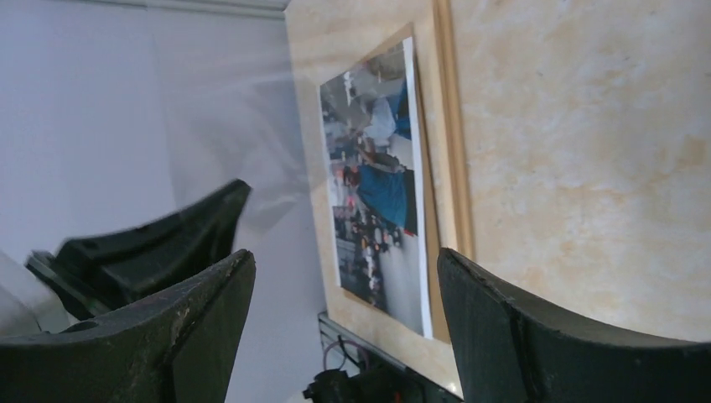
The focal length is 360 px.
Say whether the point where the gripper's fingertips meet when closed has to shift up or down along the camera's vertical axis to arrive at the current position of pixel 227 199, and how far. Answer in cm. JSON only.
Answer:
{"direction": "up", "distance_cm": 2.4}

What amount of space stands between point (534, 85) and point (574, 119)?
49 mm

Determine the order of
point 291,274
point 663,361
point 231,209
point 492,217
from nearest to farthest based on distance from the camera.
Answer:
point 663,361 → point 231,209 → point 492,217 → point 291,274

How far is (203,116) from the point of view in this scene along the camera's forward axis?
77.5 cm

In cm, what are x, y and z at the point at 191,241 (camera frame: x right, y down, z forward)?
(-10.4, 2.4, 22.8)

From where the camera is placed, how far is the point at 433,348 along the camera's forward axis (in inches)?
19.54

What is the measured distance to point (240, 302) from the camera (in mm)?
127

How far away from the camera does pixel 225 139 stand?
79.5 cm

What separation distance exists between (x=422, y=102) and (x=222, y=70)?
1.768 ft

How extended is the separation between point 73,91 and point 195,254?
664 millimetres

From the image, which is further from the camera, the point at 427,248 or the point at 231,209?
the point at 427,248

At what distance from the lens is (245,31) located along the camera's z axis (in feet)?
2.696

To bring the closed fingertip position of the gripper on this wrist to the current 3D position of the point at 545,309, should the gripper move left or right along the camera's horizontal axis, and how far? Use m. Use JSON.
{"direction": "right", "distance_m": 0.049}

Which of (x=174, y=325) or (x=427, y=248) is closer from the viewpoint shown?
(x=174, y=325)

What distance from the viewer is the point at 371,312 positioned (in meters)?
0.640

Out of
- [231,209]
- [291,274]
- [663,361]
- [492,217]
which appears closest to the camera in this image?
[663,361]

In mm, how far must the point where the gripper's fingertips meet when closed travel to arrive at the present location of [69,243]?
151

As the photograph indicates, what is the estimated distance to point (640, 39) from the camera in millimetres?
244

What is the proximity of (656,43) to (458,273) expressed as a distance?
0.785ft

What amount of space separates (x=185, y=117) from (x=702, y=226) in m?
0.809

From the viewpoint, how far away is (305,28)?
0.725 metres

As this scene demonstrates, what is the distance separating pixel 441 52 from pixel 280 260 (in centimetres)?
60.4

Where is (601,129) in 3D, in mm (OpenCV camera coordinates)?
(188, -57, 274)

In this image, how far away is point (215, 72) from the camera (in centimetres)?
78.8

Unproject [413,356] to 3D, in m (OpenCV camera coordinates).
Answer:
(0.087, 0.228, 0.542)

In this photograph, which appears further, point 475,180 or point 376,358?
point 376,358

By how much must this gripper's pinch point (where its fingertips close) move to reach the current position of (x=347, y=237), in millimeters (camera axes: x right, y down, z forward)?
(-11, 42, 533)
